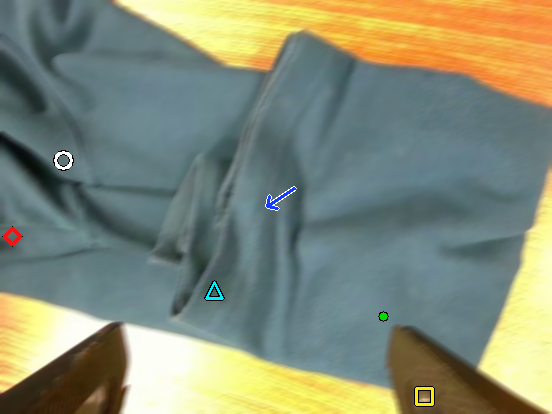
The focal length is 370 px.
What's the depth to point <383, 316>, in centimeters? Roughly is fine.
23 cm

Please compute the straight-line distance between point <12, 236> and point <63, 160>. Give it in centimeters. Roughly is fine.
7 cm

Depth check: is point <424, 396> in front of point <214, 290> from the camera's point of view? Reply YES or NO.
YES

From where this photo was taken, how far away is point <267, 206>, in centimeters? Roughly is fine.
23 cm

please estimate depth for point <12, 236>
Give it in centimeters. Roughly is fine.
26 cm

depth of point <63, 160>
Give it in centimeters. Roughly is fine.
25 cm

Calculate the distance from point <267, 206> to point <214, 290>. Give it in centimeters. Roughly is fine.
6 cm

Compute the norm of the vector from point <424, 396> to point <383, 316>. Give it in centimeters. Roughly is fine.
16 cm

